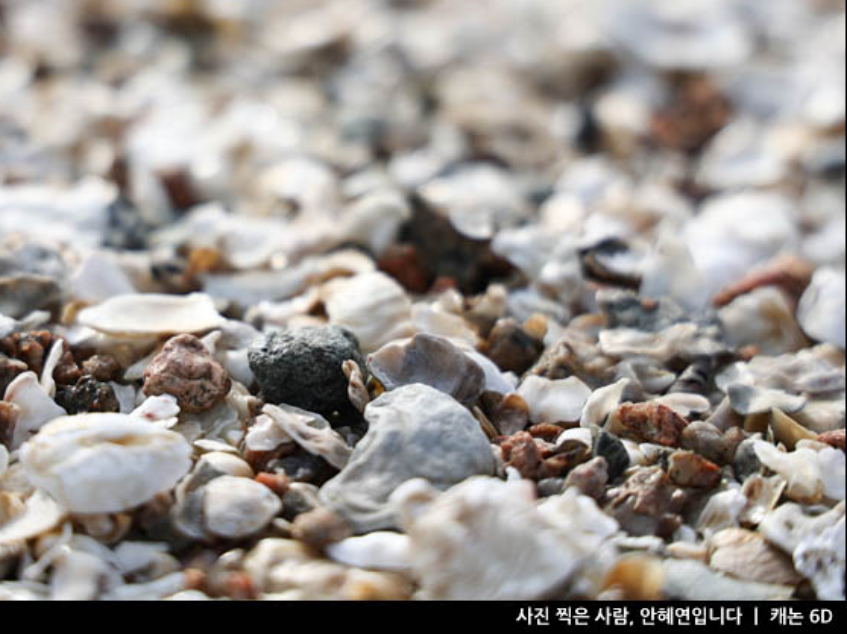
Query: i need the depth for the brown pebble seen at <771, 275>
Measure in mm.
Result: 260 mm
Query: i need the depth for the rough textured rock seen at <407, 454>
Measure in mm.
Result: 208 mm
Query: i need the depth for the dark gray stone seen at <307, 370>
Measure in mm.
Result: 222 mm
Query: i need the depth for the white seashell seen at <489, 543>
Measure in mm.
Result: 193 mm
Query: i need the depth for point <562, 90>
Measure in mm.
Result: 344 mm
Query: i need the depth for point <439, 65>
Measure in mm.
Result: 349 mm
